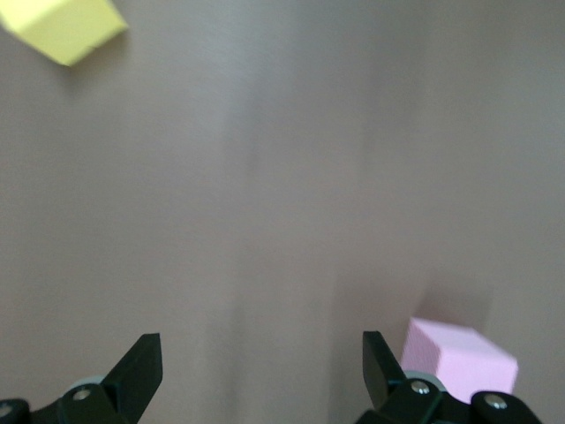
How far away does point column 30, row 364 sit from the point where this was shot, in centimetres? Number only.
30.3
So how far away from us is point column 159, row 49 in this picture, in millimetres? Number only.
288
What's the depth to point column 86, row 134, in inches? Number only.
11.4
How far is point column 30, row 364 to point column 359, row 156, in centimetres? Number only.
34.7
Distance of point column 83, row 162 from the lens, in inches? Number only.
11.5
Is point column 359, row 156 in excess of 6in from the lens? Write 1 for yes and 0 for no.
1
